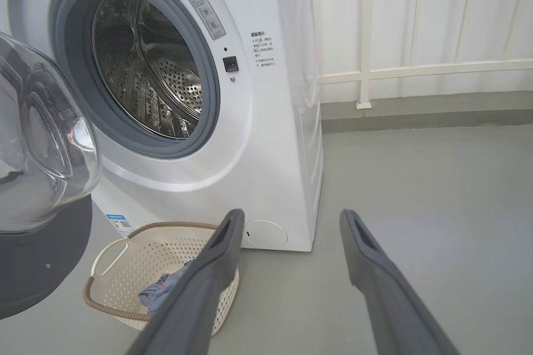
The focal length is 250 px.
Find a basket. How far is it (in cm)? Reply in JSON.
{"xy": [167, 243], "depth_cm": 61.8}
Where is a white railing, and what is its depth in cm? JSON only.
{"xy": [364, 75], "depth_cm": 109.3}
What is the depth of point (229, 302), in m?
0.505
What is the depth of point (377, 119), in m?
1.075
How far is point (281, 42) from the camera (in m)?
0.335
